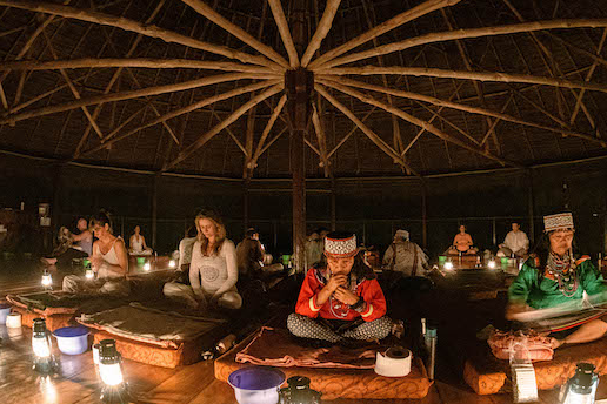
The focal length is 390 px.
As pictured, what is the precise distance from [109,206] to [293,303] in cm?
1067

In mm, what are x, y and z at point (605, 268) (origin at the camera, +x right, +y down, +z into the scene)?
(8684, 1910, 10217)

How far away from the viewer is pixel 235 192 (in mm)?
16263

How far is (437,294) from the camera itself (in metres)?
6.79

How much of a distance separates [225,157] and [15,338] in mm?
10996

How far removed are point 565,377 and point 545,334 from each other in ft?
1.31

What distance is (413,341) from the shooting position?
447 centimetres

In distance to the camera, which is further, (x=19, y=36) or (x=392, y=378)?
(x=19, y=36)

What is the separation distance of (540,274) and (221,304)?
402cm

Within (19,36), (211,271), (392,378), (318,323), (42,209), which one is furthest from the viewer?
(42,209)

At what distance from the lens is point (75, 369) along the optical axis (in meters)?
4.19

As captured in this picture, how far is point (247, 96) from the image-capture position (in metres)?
14.5

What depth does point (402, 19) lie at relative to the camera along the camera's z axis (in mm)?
5228

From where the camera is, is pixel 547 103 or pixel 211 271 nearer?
pixel 211 271

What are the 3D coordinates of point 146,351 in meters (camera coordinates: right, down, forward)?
(-1.60, 1.57, 4.28)

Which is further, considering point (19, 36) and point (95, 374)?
point (19, 36)

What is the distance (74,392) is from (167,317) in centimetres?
132

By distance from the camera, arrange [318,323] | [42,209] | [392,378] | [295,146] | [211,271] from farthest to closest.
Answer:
[42,209] → [295,146] → [211,271] → [318,323] → [392,378]

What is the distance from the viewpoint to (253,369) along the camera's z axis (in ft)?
10.9

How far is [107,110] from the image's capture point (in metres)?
13.4

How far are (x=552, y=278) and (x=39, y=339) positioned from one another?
520cm

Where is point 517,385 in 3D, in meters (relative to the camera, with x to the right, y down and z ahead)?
(1.76, 1.52, 2.97)

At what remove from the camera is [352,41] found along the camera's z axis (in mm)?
5963
